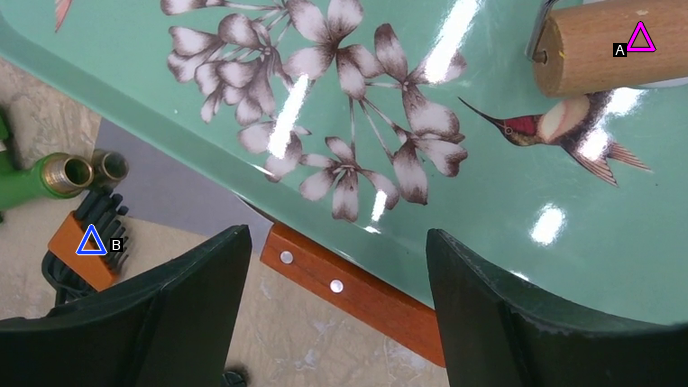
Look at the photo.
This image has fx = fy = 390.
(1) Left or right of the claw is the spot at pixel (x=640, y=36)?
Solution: right
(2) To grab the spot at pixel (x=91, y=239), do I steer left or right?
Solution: left
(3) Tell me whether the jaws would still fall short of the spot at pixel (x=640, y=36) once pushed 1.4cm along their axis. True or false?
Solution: true
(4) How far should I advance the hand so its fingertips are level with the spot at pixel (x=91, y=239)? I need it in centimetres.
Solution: 4.5cm
